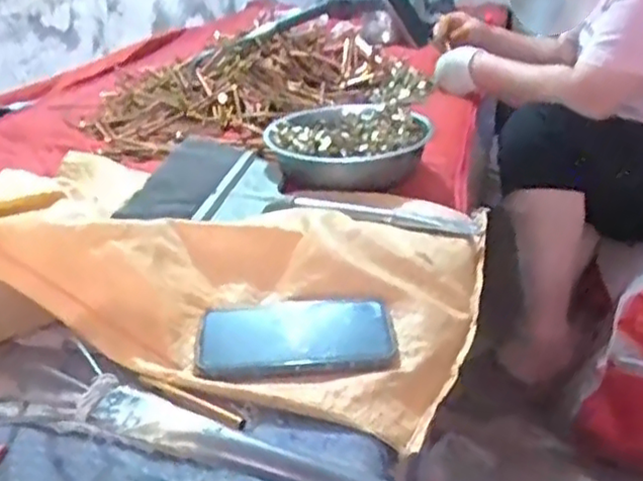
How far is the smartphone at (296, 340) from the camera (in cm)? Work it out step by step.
Opposite edges: (197, 344), (395, 332)
True size across the line of sight: about 16.6 cm
Size in the image = sqrt((395 - 197)^2 + (344 - 332)^2) = 198 px
Focal length: about 680 px
Distance = focal length * true size / size in the image = 680 * 16.6 / 198 = 57.0 cm
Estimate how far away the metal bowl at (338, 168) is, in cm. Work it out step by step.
Opposite edges: (262, 134), (433, 134)
True size across the line of sight: about 22.9 cm
Size in the image = 433 - 262 = 171 px
Distance = focal length * true size / size in the image = 680 * 22.9 / 171 = 91.1 cm
